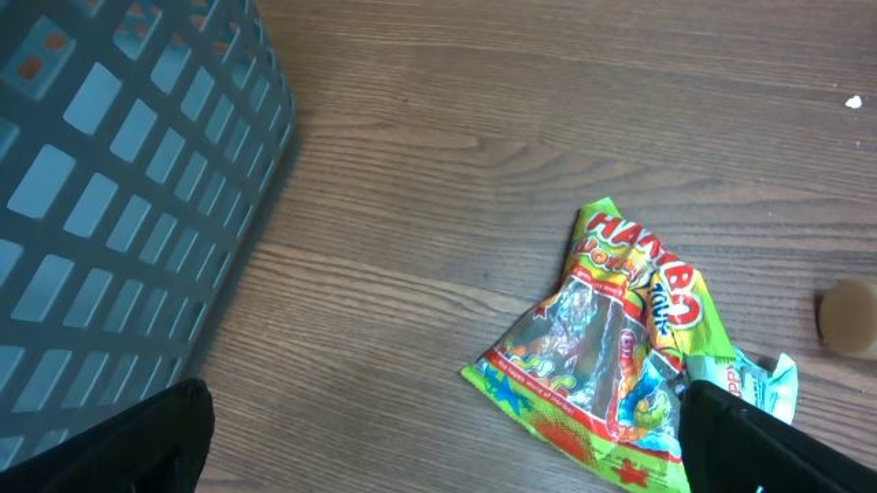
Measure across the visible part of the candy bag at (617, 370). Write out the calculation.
Real size ≈ 13.4 cm
Endpoints: (560, 448), (692, 270)
Apparent size = sqrt((692 - 560)^2 + (448 - 270)^2) = 222 px
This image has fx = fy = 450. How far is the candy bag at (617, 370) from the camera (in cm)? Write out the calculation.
Depth = focal length * real size / apparent size = 450 * 13.4 / 222 = 27.2 cm
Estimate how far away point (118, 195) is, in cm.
19.5
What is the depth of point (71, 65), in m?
0.16
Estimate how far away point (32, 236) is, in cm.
16.3
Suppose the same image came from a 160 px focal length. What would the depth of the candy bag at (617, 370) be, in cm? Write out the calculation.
Depth = focal length * real size / apparent size = 160 * 13.4 / 222 = 9.7 cm
